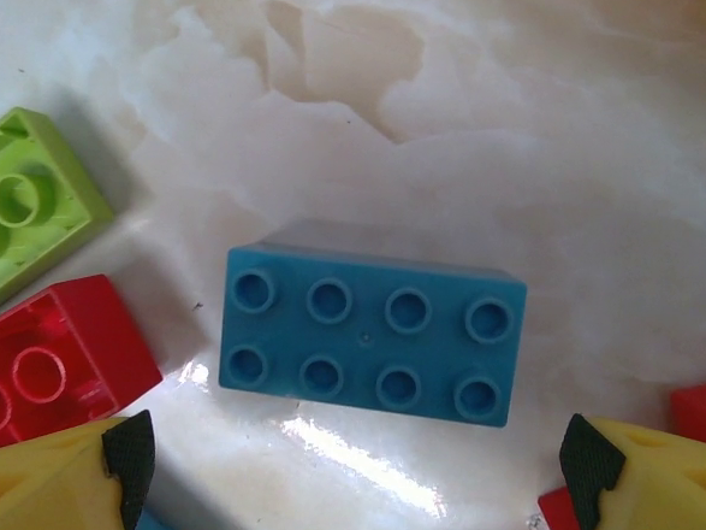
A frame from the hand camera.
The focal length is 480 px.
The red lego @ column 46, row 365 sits 11.0cm from the camera.
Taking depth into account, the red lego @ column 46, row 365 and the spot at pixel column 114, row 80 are 7.2cm apart.
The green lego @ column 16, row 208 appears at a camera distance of 11.6cm.
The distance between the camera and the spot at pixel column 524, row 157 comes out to 11.2cm.
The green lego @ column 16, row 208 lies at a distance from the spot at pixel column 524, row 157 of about 12.5cm.
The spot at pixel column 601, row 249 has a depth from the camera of 11.2cm.
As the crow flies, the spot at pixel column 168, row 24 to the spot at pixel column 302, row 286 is 7.5cm.
